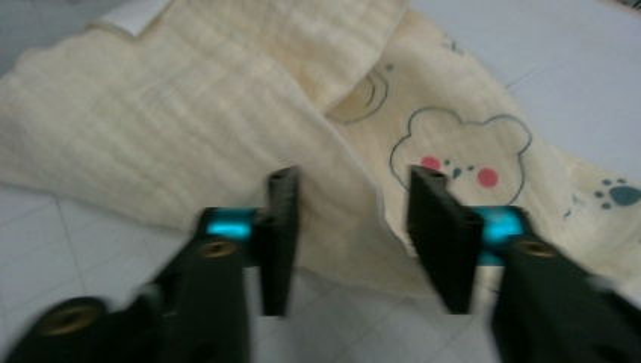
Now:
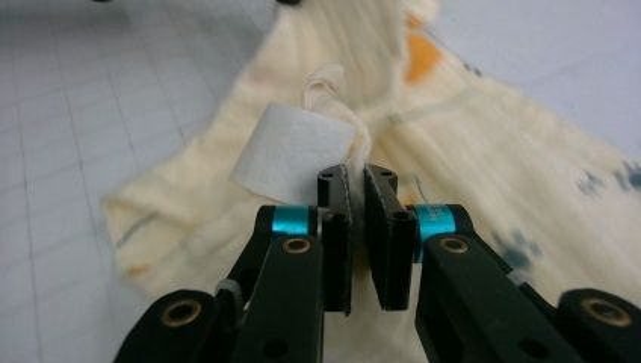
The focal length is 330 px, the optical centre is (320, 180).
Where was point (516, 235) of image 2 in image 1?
hidden
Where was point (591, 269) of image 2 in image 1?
hidden
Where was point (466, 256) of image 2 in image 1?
on the gripper
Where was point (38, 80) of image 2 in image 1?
out of view
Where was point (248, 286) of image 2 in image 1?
on the gripper
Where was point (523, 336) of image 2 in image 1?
on the gripper
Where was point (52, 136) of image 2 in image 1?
out of view
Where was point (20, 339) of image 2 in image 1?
out of view
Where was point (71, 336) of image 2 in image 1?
out of view
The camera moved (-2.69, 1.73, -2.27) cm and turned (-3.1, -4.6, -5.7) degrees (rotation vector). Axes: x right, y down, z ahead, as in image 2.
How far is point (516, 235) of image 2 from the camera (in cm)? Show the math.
In image 1: hidden, so can't triangulate
Estimated depth ~ 14.5 cm
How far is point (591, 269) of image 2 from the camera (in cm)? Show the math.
In image 1: hidden, so can't triangulate
Estimated depth ~ 13.8 cm
